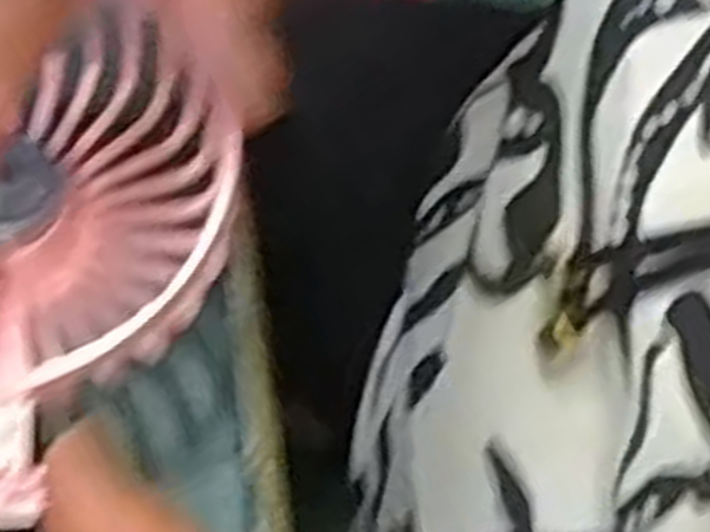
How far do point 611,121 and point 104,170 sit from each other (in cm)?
11.1

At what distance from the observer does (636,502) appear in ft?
0.838

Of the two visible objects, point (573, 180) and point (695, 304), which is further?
point (573, 180)

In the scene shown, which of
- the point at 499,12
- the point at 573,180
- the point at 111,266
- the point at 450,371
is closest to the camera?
the point at 111,266

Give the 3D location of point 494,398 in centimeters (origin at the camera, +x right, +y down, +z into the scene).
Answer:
(3.5, 3.3, 31.3)

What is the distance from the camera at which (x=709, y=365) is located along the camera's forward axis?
245 mm

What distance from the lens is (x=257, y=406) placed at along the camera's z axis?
0.742ft

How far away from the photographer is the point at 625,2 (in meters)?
0.270

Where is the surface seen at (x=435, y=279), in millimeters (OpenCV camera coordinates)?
(22, 4, 344)

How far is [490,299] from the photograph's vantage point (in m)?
0.315

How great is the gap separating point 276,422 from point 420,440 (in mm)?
113

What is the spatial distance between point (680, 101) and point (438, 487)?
12.5 cm

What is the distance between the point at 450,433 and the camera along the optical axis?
32.5 centimetres

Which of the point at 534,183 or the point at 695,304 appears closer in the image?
the point at 695,304

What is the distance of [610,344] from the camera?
0.273 m

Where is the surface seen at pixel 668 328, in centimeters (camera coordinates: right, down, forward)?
(6.2, 1.2, 25.2)

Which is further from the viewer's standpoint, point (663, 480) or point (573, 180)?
point (573, 180)

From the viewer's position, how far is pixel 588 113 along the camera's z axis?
285 mm

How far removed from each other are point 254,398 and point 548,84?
12.1 centimetres

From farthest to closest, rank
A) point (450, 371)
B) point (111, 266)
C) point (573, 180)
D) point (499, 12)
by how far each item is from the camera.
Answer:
point (499, 12), point (450, 371), point (573, 180), point (111, 266)

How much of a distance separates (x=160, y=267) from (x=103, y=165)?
2.8cm

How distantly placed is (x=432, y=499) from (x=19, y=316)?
0.141 meters

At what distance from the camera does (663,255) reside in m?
0.254
